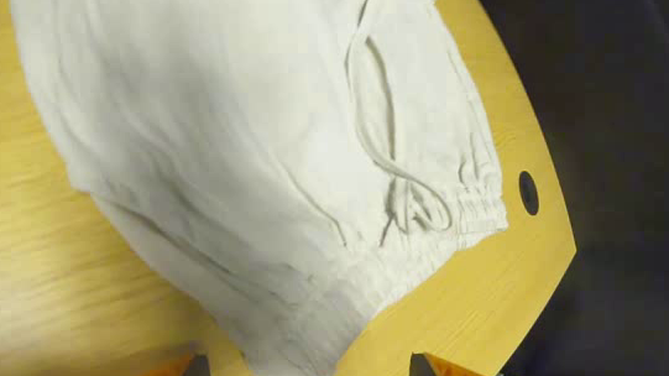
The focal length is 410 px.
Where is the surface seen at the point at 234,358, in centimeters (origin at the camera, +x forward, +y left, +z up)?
(16.7, 4.6, -9.1)

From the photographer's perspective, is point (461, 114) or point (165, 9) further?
point (461, 114)

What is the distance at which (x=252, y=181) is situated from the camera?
0.196 m

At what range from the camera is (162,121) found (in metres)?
0.173

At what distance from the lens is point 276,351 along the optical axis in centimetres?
18.0

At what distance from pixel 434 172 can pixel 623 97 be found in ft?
1.039

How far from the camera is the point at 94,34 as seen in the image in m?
0.157

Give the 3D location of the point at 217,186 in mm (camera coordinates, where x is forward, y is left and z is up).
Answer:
(184, 56, 1)

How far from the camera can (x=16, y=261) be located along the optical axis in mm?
118

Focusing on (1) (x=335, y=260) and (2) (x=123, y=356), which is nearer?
(2) (x=123, y=356)

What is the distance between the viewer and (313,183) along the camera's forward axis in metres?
0.219

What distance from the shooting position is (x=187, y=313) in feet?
0.523

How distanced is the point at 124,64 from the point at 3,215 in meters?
0.098

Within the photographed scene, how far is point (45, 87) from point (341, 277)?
0.189 m

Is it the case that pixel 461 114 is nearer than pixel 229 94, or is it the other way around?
pixel 229 94

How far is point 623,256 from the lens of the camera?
0.444m

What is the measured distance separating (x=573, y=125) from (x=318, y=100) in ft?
1.328
